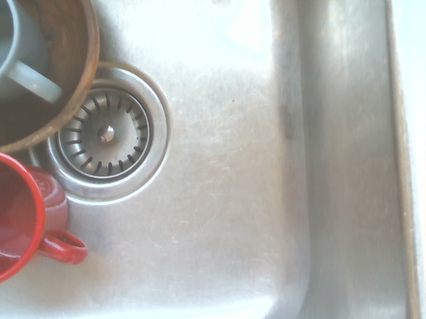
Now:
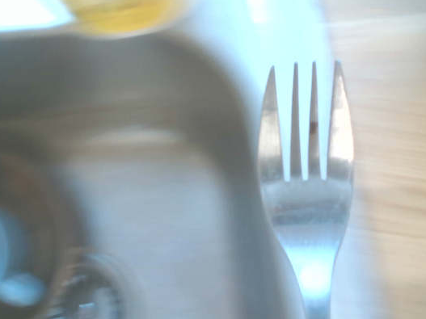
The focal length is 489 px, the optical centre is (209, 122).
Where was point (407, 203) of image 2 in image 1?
out of view
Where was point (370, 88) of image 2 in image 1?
out of view
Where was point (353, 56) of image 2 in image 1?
out of view
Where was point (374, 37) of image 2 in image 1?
out of view
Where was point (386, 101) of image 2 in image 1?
out of view
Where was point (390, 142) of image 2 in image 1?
out of view
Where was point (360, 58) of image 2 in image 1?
out of view
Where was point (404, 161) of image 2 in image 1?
out of view
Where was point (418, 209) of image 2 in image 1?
out of view
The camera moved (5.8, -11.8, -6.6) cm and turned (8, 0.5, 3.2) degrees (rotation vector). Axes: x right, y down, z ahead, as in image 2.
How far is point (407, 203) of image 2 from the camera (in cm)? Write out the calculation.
Match in image 1: out of view, so can't triangulate
Depth by eye ≈ 29.0 cm
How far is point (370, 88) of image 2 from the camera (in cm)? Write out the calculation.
Match in image 1: out of view, so can't triangulate
Depth by eye ≈ 30.1 cm
